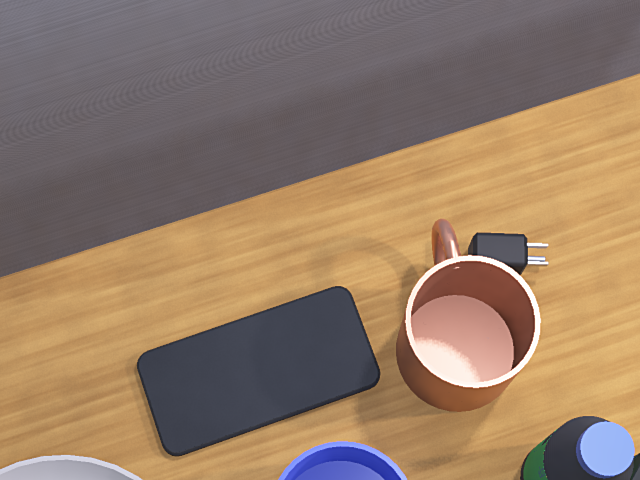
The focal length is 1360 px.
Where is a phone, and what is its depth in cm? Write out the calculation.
Position in the image: (257, 370)
Edge pixels: (150, 408), (365, 332)
Size in the image = √((365 - 150)² + (408 - 332)²) = 228 px
Physical size ≈ 15.2 cm
Depth = focal length × physical size / size in the image = 1360 × 15.2 / 228 = 90.7 cm
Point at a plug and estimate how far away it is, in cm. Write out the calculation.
Position in the image: (506, 250)
Edge pixels: (473, 236), (546, 264)
Size in the image = √((546 - 473)² + (264 - 236)²) = 78 px
Physical size ≈ 5.3 cm
Depth = focal length × physical size / size in the image = 1360 × 5.3 / 78 = 92.4 cm
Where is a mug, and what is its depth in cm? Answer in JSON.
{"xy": [465, 328], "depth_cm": 92.8}
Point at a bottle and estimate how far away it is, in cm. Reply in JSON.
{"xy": [582, 452], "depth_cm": 75.8}
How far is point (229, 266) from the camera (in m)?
0.943
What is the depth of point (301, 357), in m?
0.917
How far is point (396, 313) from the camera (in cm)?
93.5
